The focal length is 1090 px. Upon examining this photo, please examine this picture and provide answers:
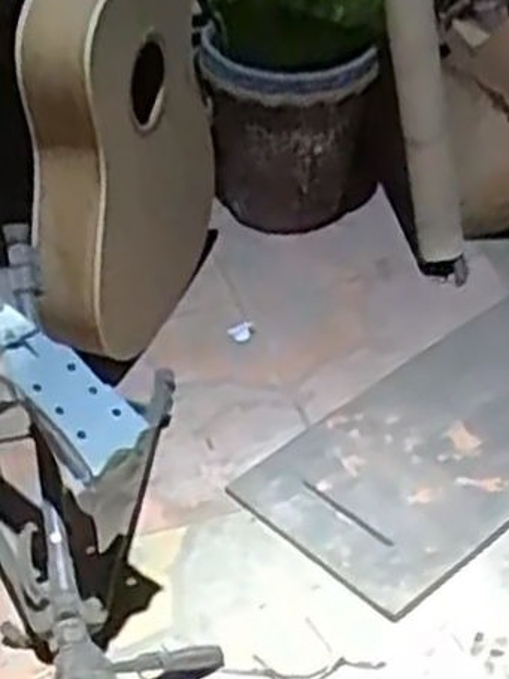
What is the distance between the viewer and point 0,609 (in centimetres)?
113.7

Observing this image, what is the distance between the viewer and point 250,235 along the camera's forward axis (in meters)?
1.667

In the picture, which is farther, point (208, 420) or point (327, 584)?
point (208, 420)

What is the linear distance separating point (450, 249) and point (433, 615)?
612mm

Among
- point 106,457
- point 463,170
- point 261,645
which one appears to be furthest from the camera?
point 463,170

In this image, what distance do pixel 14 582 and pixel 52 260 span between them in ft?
1.196

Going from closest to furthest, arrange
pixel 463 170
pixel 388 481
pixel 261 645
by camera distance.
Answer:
1. pixel 261 645
2. pixel 388 481
3. pixel 463 170

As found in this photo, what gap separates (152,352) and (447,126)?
0.513 metres

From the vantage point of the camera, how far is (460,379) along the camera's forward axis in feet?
4.762

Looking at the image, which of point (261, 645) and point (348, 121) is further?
point (348, 121)

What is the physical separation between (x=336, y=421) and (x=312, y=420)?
0.099ft

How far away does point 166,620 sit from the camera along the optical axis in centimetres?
115.6

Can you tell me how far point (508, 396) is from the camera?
4.664 feet

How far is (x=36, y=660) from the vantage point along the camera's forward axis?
1097mm

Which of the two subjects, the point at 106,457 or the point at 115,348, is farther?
the point at 115,348

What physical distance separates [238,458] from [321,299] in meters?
0.360

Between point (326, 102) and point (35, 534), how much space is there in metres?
0.790

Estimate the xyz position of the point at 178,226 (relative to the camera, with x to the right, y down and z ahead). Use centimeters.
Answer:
(-10.3, -15.0, 150.1)

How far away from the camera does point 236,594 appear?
1.157 metres

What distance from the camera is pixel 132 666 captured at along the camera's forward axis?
1.030 meters

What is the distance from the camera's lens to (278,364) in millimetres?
1476

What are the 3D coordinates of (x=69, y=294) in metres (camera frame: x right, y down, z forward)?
(-0.216, -0.051, 1.282)

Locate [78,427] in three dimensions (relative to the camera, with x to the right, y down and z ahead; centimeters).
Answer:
(-16.3, 8.2, 100.3)
